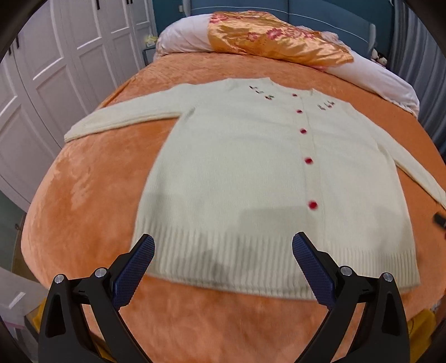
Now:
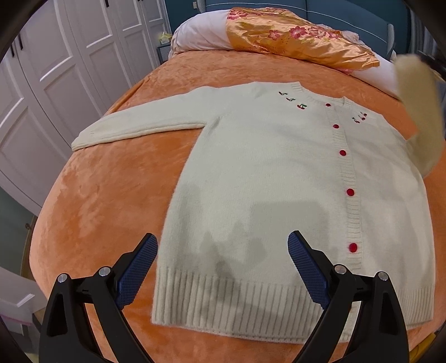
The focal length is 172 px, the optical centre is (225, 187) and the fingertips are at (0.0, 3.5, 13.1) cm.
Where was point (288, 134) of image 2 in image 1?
[254, 119]
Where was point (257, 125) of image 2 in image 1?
[227, 112]
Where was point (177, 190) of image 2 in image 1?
[157, 163]
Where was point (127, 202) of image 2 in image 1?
[114, 176]
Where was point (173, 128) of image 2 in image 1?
[155, 118]
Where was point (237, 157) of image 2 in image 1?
[207, 136]
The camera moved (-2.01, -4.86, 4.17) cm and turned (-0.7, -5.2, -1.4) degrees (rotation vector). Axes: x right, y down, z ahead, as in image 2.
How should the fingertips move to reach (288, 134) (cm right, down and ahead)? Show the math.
Same point in image 1: (254, 119)
Lens distortion: too large to triangulate
Depth ≈ 26.9 cm
Right of the camera ≈ 10.8 cm
Down from the camera ≈ -8.9 cm
Offset = (right, down, depth) - fingertips = (10.8, -8.9, 26.9) - (0.0, 3.5, 13.1) = (10.8, -12.4, 13.8) cm
Between the fingers? no
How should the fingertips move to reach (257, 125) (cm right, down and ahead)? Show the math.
Same point in image 1: (227, 112)
Lens distortion: too large to triangulate
Depth ≈ 28.7 cm
Right of the camera ≈ 5.8 cm
Down from the camera ≈ -10.9 cm
Offset = (right, down, depth) - fingertips = (5.8, -10.9, 28.7) - (0.0, 3.5, 13.1) = (5.8, -14.4, 15.6) cm
Between the fingers? no
